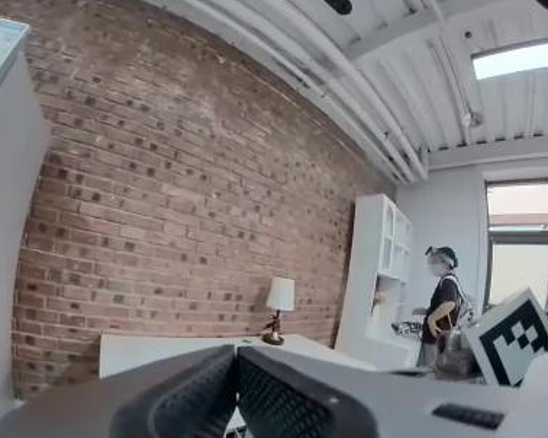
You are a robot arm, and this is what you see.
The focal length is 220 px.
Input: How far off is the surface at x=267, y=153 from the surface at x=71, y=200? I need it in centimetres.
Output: 111.2 centimetres.
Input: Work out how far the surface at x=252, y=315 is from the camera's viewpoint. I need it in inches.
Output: 48.4 inches.
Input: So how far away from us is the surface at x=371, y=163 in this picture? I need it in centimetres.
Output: 253.0 centimetres.
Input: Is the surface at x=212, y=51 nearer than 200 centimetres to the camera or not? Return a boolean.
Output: True
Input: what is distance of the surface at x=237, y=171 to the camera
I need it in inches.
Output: 48.0 inches.
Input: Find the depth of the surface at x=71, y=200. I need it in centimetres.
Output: 65.2 centimetres.
